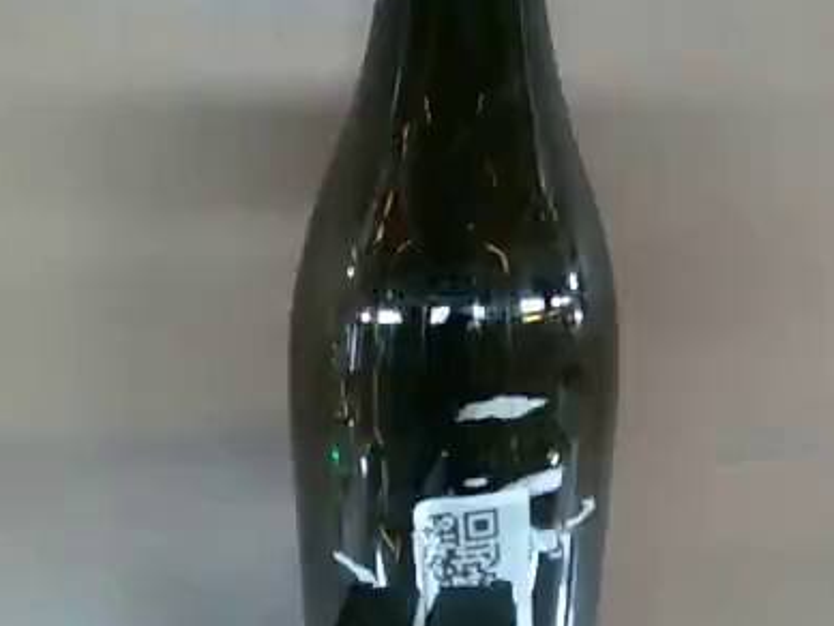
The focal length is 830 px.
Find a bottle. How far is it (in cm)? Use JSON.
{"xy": [455, 331], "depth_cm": 18.6}
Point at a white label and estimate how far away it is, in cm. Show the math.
Location: (472, 541)
Edges: (417, 573), (532, 573)
Size in pixels = 532 − 417 = 115 px
Actual size ≈ 2.7 cm
Depth = focal length × actual size / size in pixels = 830 × 2.7 / 115 = 19.5 cm
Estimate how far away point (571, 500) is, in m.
0.199
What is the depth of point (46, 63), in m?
0.214
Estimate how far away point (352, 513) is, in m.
0.197
